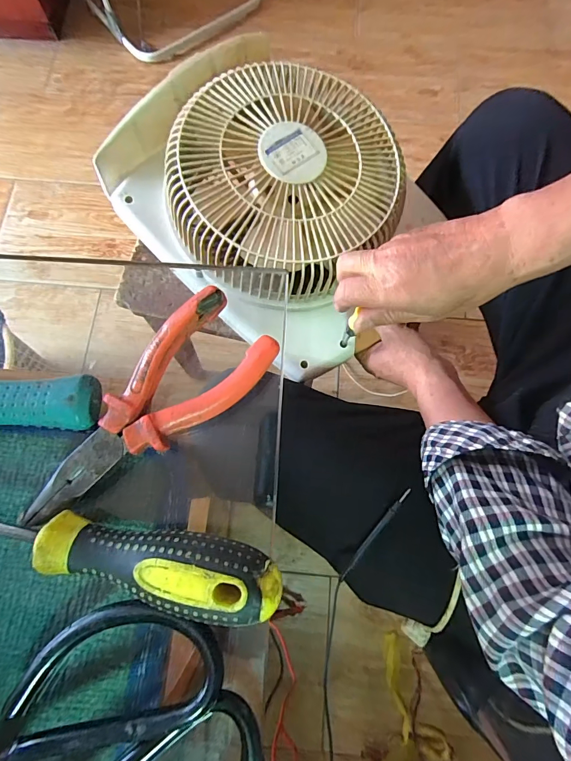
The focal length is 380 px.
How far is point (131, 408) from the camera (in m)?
0.174
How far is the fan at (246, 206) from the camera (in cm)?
43.6
